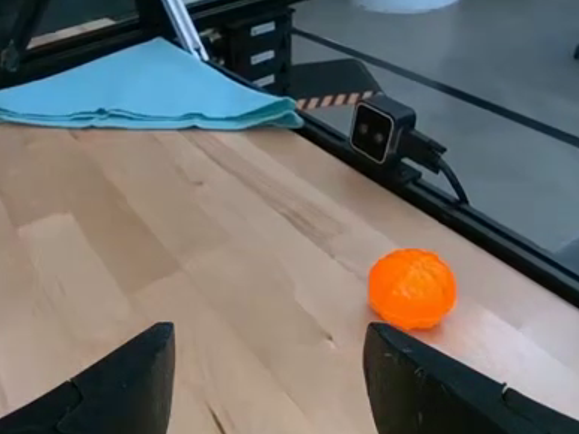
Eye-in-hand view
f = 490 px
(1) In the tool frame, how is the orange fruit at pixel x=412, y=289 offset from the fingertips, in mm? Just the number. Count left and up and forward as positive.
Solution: -99, -60, 169
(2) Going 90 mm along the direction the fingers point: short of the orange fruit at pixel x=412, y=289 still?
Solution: Yes
